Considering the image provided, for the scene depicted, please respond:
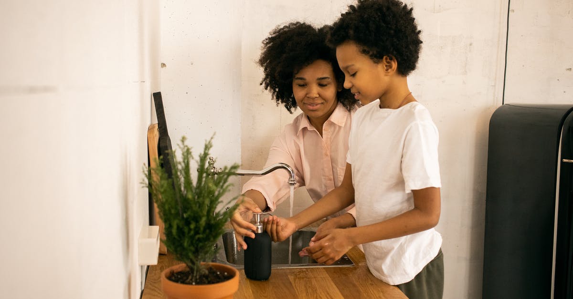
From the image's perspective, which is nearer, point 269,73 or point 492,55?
point 269,73

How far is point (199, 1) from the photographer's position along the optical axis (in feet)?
7.04

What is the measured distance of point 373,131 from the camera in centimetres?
138

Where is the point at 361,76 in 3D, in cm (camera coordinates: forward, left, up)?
(138, -20, 20)

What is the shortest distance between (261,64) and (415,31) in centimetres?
79

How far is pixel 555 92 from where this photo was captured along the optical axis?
8.45 feet

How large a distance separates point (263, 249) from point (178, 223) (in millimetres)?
689

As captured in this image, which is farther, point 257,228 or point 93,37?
point 257,228

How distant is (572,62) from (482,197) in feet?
2.63

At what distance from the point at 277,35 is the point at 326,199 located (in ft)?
2.50

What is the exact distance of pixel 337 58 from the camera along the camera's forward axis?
4.77 ft

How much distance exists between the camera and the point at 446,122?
252 cm

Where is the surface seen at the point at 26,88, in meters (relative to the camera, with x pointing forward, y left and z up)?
(0.24, 0.12, 0.03)

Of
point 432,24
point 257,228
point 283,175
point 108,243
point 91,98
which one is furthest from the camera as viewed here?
point 432,24

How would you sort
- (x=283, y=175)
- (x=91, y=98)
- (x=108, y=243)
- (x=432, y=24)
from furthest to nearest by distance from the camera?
(x=432, y=24), (x=283, y=175), (x=108, y=243), (x=91, y=98)

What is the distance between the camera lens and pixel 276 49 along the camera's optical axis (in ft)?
6.60

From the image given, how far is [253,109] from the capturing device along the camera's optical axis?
2.33m

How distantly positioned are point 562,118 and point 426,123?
1.16 meters

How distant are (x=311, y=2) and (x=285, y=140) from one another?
70cm

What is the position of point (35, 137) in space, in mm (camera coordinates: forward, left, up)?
(258, 127, 6)

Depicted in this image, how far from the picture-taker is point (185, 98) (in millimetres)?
2182

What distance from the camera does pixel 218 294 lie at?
0.60 metres
